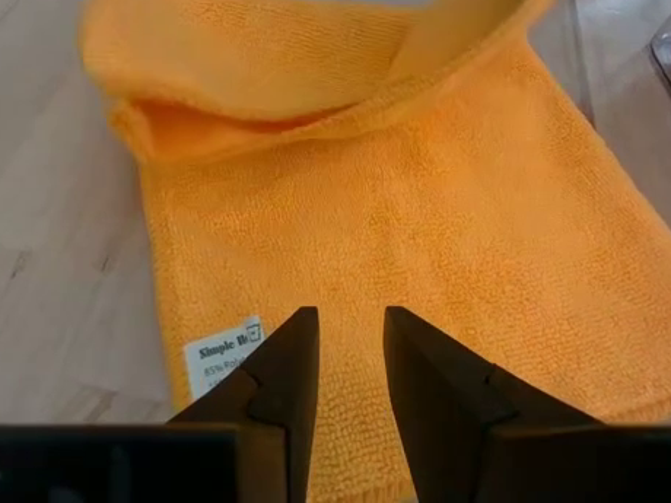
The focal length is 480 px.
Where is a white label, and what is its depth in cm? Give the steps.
Pixel: (220, 359)
Edge pixels: (188, 375), (259, 316)
Apparent span = sqrt((259 - 188)**2 + (375 - 316)**2) = 92 px
True span ~ 2.7 cm
Distance = focal length * true span / apparent span = 480 * 2.7 / 92 = 14.1 cm
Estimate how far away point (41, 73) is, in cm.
18.0
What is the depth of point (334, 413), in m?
0.137
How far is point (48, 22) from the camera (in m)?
0.193
